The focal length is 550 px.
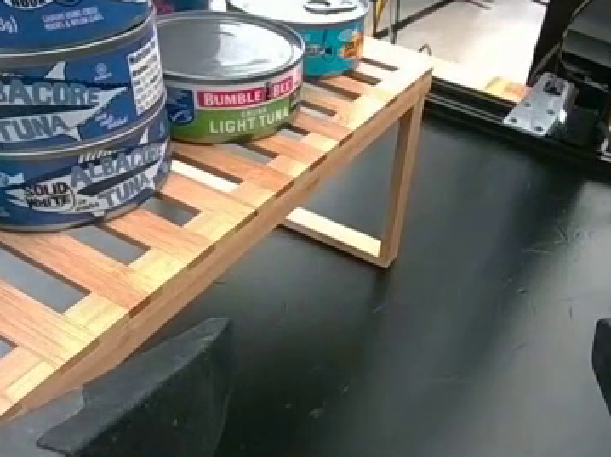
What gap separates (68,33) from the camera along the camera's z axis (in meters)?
0.17

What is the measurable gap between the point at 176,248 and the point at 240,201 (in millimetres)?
37

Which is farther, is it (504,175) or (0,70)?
(504,175)

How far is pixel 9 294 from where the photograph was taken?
0.18 meters

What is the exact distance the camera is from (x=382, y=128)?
0.31 m

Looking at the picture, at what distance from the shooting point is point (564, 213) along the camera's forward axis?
0.52 meters

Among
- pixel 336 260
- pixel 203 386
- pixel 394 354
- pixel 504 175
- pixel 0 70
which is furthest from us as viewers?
pixel 504 175

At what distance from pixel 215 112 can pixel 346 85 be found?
99mm

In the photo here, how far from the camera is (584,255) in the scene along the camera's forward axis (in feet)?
1.53

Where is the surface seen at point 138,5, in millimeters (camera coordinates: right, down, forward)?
(-54, -73, 188)

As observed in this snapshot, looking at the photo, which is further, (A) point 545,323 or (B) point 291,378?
(A) point 545,323

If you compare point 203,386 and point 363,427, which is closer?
point 203,386

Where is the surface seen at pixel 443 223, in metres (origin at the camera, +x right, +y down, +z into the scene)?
(0.127, -0.005, 0.496)

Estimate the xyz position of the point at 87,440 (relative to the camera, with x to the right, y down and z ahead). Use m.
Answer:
(-0.024, 0.024, 0.063)

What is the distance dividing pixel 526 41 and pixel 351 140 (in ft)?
10.73

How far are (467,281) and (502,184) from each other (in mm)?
159

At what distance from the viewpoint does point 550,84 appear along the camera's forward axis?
2.266 feet

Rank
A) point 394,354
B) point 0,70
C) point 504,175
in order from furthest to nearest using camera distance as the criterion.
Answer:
point 504,175 > point 394,354 > point 0,70

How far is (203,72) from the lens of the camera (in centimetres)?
24.7

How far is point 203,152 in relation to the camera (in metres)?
0.26

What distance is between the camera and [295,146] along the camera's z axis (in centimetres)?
26.4

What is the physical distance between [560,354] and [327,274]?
0.19 meters

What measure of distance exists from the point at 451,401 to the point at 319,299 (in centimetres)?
12.5
